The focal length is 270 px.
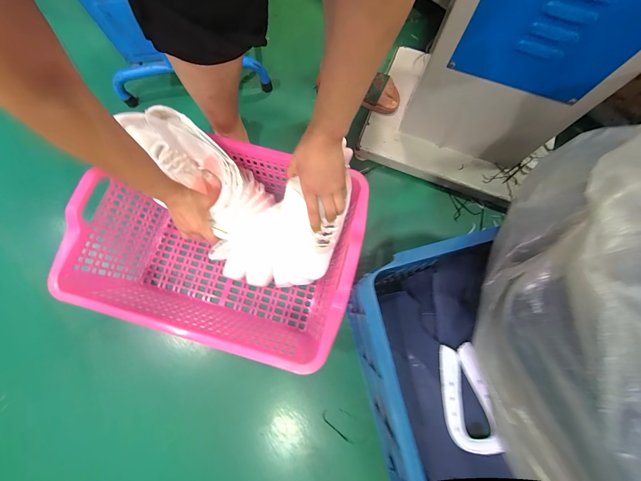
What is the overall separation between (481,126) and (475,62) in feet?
0.51

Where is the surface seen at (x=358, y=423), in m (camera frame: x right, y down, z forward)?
(0.079, 0.375, 0.553)

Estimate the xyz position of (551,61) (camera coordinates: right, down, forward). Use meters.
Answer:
(0.364, -0.282, 0.424)

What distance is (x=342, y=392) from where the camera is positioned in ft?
1.87

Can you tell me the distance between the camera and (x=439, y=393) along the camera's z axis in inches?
13.48

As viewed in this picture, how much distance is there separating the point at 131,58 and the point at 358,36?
674 millimetres

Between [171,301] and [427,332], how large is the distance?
0.51 metres

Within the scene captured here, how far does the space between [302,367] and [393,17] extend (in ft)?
1.52

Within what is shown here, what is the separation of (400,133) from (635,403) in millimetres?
629

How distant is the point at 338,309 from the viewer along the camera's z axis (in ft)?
1.48

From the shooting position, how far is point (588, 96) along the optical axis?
0.45m

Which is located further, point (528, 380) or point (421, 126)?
point (421, 126)

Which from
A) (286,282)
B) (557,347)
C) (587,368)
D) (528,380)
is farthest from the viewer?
(286,282)

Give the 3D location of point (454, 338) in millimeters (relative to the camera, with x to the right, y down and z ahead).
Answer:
(179, 131, 361)

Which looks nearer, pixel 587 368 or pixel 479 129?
pixel 587 368

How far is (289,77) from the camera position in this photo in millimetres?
770

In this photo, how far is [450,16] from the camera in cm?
42.2

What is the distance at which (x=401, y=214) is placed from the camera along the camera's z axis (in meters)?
0.67

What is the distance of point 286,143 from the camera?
74.3cm

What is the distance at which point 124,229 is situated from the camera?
57.2 cm

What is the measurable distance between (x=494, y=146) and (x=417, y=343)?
1.632 ft

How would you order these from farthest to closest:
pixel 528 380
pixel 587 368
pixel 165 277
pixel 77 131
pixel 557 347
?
pixel 165 277 > pixel 77 131 > pixel 528 380 > pixel 557 347 > pixel 587 368

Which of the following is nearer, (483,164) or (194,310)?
(194,310)
